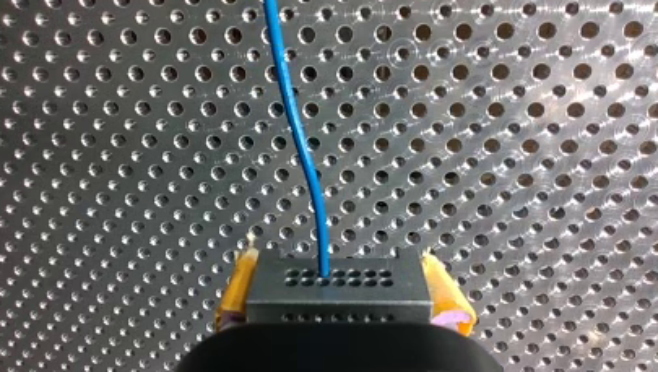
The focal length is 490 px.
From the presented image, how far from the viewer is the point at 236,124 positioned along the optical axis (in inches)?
11.28

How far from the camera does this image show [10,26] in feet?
0.924

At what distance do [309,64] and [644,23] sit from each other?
165mm

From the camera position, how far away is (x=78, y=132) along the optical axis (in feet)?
0.993

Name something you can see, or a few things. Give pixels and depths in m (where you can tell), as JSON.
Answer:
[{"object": "perforated bench", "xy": [514, 155], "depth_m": 0.271}, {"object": "blue cable", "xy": [299, 130]}, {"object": "black connector", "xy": [338, 276]}]

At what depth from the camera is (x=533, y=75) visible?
0.256 metres

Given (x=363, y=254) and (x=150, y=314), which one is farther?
(x=150, y=314)

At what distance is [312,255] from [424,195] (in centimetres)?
8.3

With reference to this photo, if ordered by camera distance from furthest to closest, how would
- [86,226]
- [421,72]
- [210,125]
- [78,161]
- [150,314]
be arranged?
[150,314]
[86,226]
[78,161]
[210,125]
[421,72]

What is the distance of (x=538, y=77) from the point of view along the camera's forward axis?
25.6cm

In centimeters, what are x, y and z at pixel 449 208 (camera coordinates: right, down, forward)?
(7.3, 1.4, 29.4)

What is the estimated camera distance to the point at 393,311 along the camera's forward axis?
0.336 ft

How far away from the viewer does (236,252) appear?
1.060 ft

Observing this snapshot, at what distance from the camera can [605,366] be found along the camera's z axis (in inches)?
12.60

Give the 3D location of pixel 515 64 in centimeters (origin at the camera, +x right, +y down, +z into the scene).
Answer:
(9.5, -6.2, 25.2)

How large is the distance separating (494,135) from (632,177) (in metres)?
0.079

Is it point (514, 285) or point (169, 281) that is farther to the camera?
point (169, 281)

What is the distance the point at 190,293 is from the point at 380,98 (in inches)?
7.51
